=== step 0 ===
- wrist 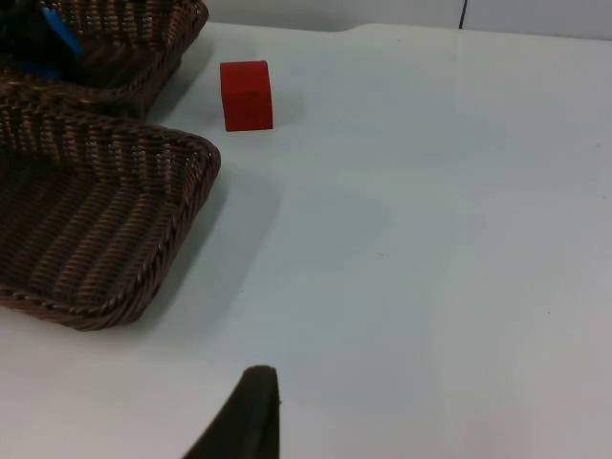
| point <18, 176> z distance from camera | 53 cm |
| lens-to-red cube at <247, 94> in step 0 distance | 56 cm |
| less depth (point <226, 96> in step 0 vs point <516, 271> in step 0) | point <516, 271> in step 0 |
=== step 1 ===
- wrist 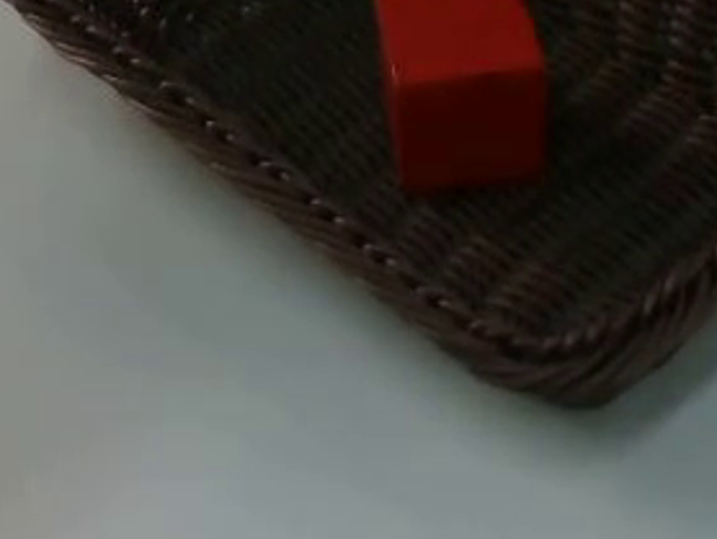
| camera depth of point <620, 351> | 42 cm |
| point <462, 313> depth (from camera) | 43 cm |
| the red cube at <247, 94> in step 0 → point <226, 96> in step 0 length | 2 cm |
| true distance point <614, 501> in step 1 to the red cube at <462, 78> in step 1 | 14 cm |
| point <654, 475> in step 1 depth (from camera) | 46 cm |
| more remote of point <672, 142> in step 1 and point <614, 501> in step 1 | point <672, 142> in step 1 |
